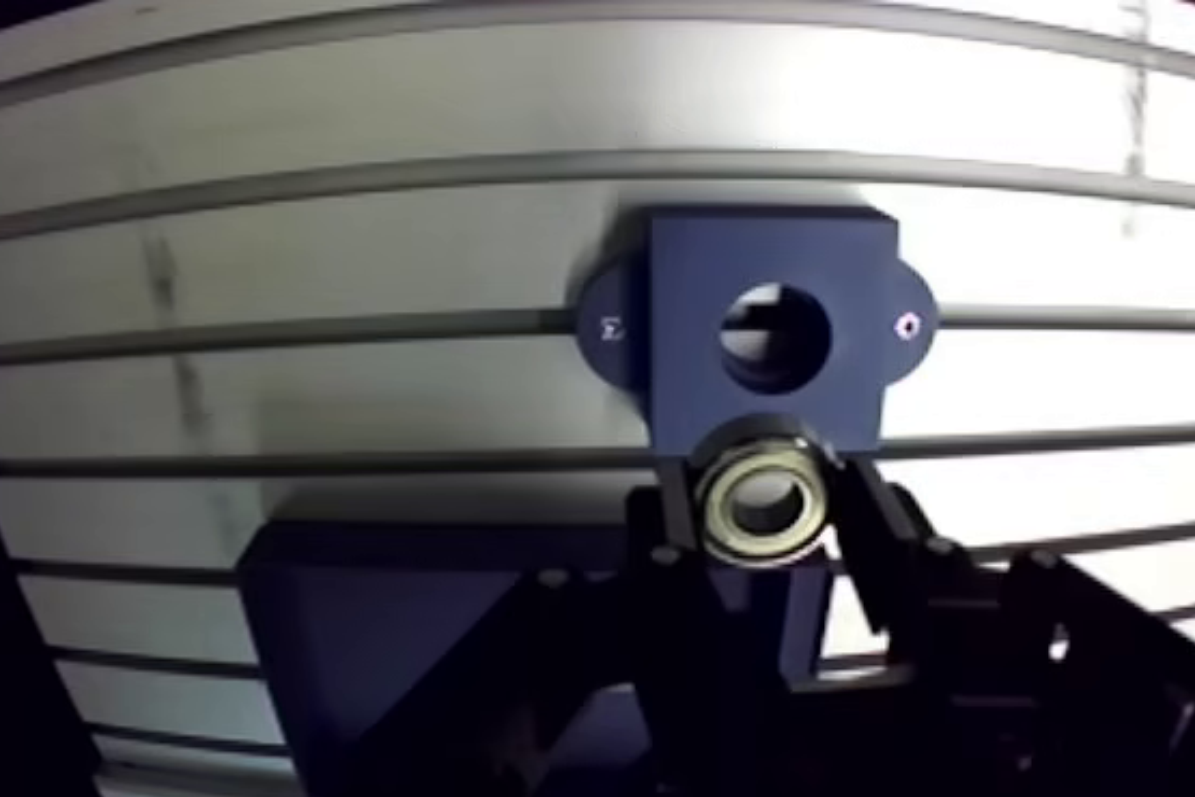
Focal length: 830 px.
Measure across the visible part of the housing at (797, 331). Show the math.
Physical size: about 11.8 cm
Opposite edges: (573, 331), (933, 331)
Apparent size = 933 - 573 = 360 px
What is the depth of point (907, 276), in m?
0.255
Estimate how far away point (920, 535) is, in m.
0.141
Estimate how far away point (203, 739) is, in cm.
34.1
